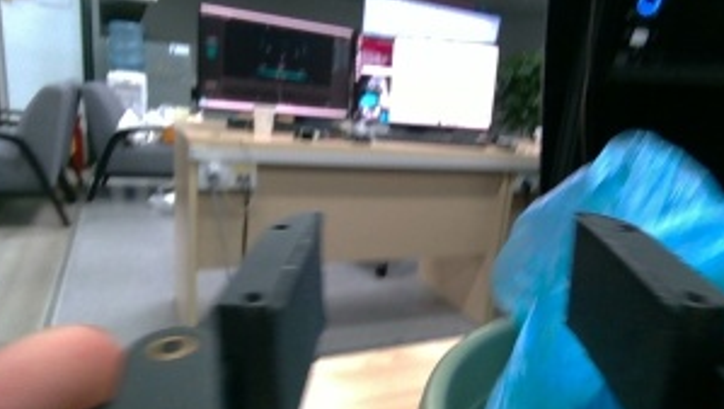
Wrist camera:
Depth reading at the spot at pixel (403,233), in feet? A rough figure will do. Return JSON.

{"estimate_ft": 6}

Between the spot at pixel (3,306) and the spot at pixel (514,30), which is further from where the shot was taken? Return JSON.

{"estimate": "spot at pixel (514,30)"}

Estimate the distance from the camera to the spot at pixel (25,243). (in feet) A rough figure will do. Return JSON.

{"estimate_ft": 9}

what depth is the spot at pixel (165,296) at
(in feet) A rough figure will do. Return JSON.

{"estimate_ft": 7}

Work out how far the spot at pixel (250,61) is from the camera's viewpoint. (in feet) A rough figure will do. Return JSON.

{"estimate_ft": 7}

Now find how far the spot at pixel (403,233) is from the spot at pixel (633,386). (in feet) A rough figure will do. Return JSON.

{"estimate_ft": 6}

